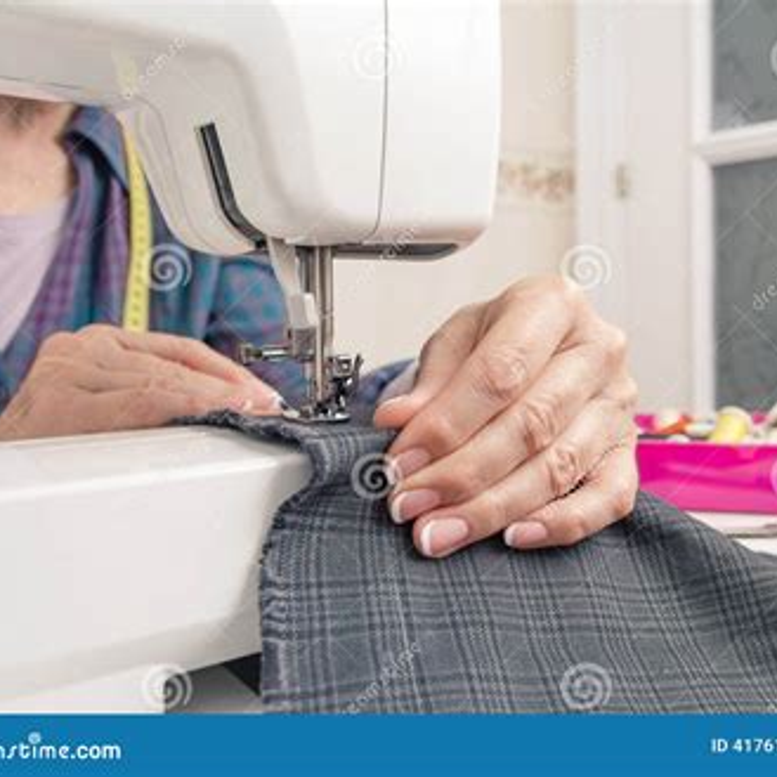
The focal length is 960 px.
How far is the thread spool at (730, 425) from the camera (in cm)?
104.3
